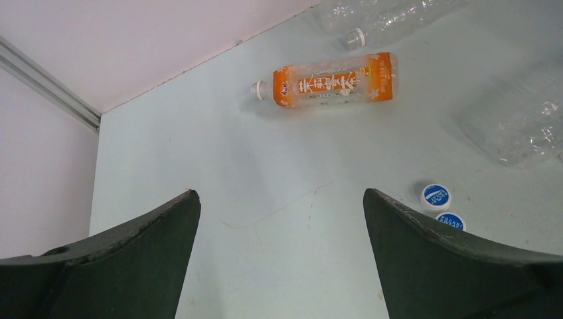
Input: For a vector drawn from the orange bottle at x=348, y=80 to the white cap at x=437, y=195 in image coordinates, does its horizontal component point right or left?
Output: Right.
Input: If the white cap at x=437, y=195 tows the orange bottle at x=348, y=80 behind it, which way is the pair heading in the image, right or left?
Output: Right.
